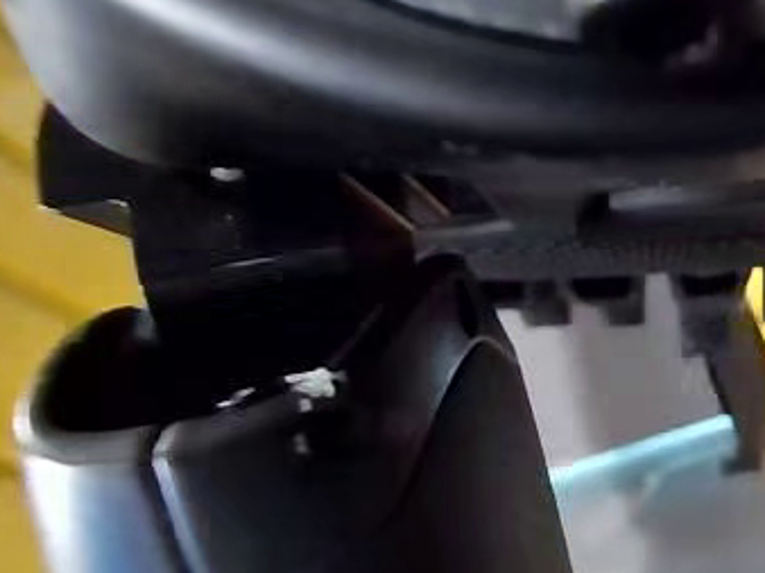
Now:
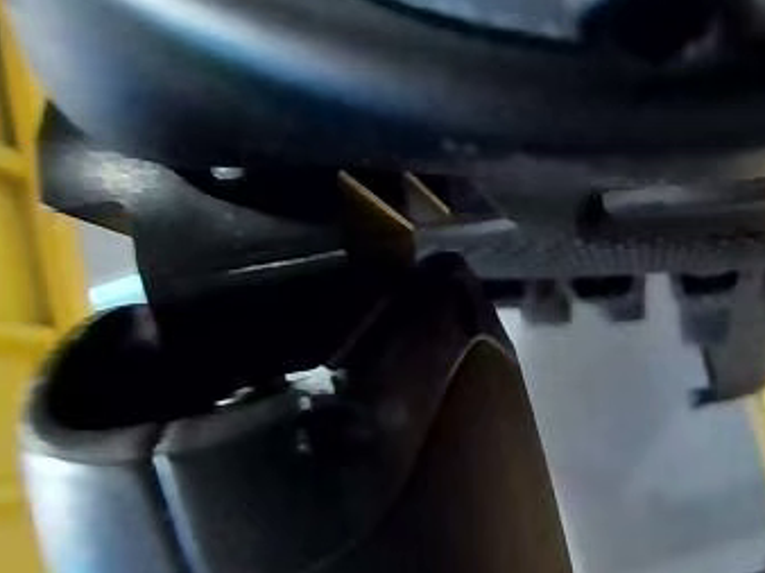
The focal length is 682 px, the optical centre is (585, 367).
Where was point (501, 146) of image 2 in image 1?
on the gripper
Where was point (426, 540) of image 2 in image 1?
on the gripper
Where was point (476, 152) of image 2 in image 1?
on the gripper
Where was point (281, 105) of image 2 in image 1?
on the gripper
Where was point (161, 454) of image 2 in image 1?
on the gripper
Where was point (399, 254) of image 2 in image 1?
on the gripper
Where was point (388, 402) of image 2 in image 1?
on the gripper
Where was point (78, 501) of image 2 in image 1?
on the gripper
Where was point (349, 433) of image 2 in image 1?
on the gripper
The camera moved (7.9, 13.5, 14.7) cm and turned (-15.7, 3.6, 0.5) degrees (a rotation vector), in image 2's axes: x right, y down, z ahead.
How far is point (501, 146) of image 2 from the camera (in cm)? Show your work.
In image 1: it moves with the camera, so can't triangulate
Estimated depth ≈ 6.2 cm
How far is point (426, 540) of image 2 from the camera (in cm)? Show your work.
In image 1: it moves with the camera, so can't triangulate
Estimated depth ≈ 6.9 cm
